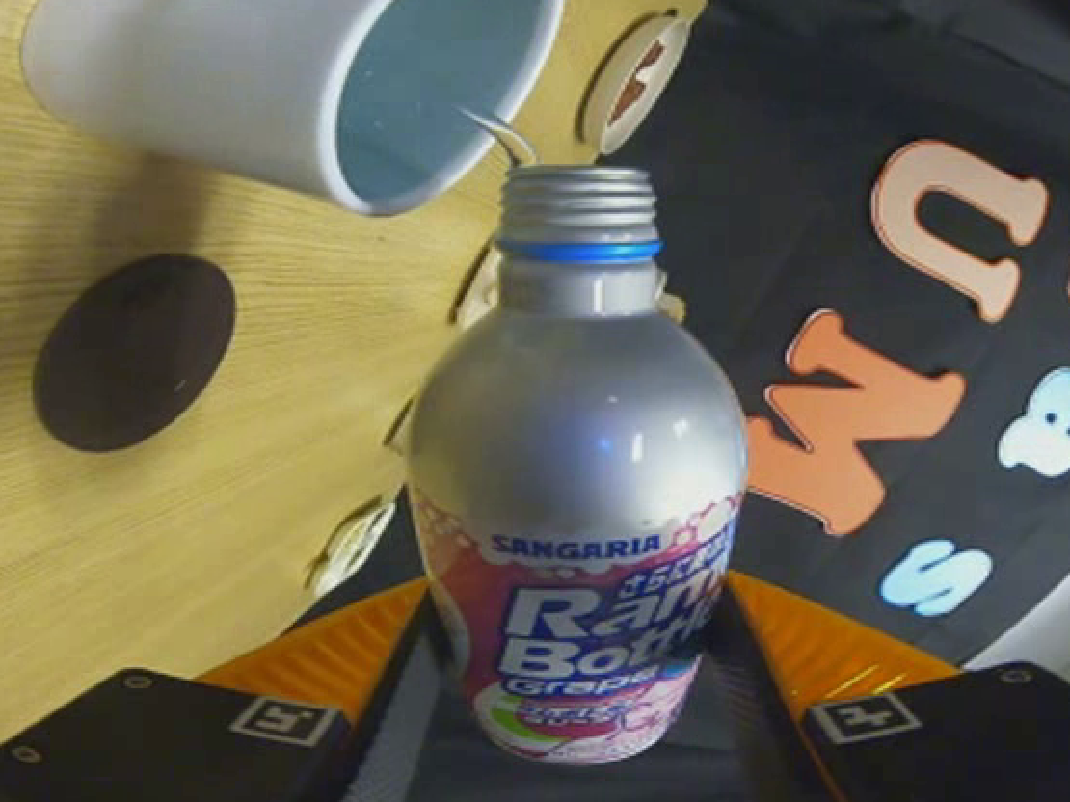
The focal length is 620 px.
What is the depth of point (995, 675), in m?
0.07
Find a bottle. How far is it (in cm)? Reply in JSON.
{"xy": [573, 432], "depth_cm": 9.6}
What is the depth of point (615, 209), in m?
0.10
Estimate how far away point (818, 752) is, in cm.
6.2
